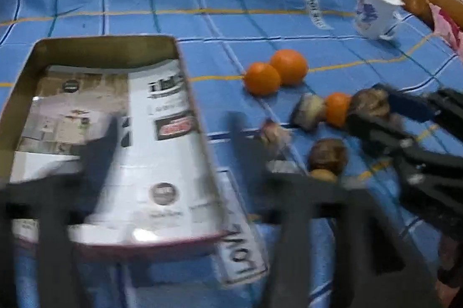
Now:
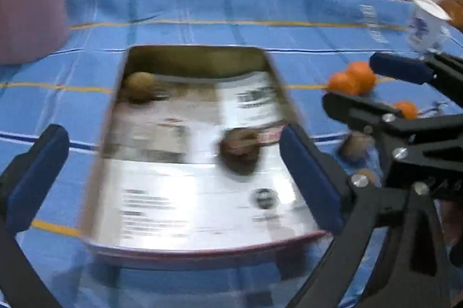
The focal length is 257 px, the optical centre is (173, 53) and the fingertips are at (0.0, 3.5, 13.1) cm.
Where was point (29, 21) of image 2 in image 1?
out of view
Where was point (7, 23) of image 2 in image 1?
out of view
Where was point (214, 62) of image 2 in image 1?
[122, 52]
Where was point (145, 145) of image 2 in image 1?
[49, 138]
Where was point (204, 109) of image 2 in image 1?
[112, 99]
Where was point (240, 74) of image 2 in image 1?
[151, 63]
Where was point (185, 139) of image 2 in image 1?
[89, 131]
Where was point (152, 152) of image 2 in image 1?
[54, 145]
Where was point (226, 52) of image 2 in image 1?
[134, 42]
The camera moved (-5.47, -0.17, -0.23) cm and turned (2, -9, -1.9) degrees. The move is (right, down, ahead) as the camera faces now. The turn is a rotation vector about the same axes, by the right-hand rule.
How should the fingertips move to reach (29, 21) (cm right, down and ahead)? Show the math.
In image 1: out of view, so can't triangulate
Estimated depth ≈ 29.6 cm
Right of the camera ≈ -18.9 cm
Down from the camera ≈ -4.3 cm
Offset = (right, down, depth) - fingertips = (-18.9, -4.3, 29.6) - (0.0, 3.5, 13.1) = (-18.9, -7.8, 16.5) cm
Between the fingers? no
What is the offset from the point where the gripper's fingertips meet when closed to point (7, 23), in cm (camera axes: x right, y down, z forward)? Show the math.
In image 1: out of view, so can't triangulate
Estimated depth ≈ 27.9 cm
Right of the camera ≈ -21.4 cm
Down from the camera ≈ -4.0 cm
Offset = (right, down, depth) - fingertips = (-21.4, -4.0, 27.9) - (0.0, 3.5, 13.1) = (-21.4, -7.5, 14.8) cm
Between the fingers? no
